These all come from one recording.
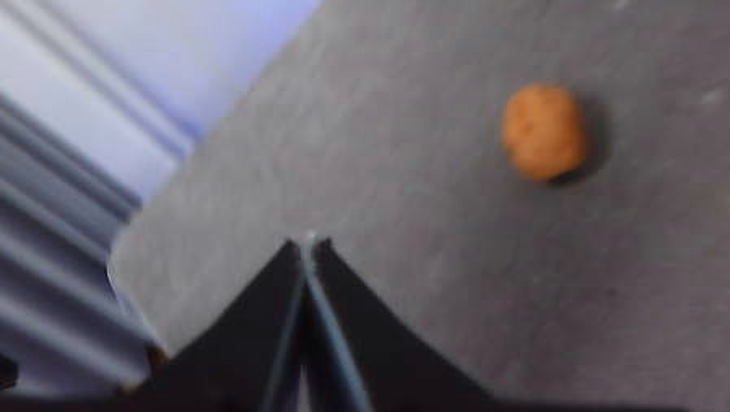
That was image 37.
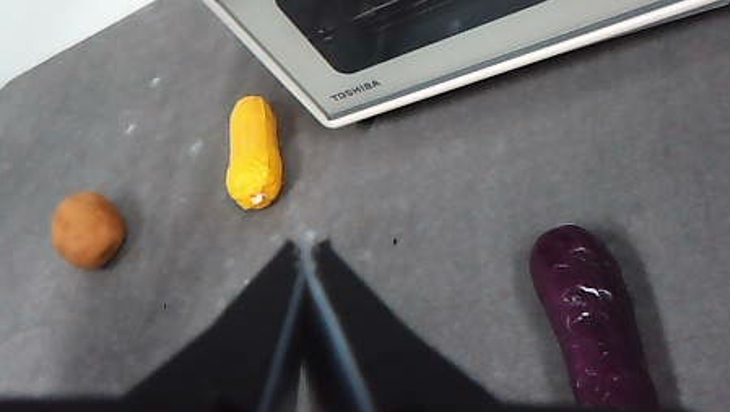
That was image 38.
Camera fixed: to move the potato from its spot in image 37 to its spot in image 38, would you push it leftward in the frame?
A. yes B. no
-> A. yes
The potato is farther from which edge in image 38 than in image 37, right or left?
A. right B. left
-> A. right
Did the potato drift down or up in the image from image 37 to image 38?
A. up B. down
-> B. down
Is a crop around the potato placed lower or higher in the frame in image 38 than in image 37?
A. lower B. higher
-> A. lower
